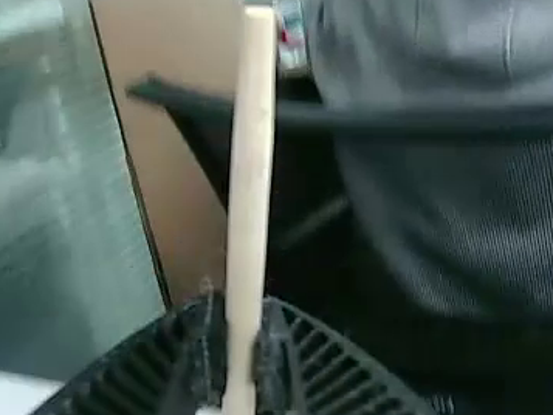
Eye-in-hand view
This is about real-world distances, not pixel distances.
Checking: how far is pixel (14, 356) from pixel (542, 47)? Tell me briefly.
Estimated: 33.6 inches.
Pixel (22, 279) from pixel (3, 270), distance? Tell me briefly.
Estimated: 1.6 inches.
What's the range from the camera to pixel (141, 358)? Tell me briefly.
That's 4.3 inches.
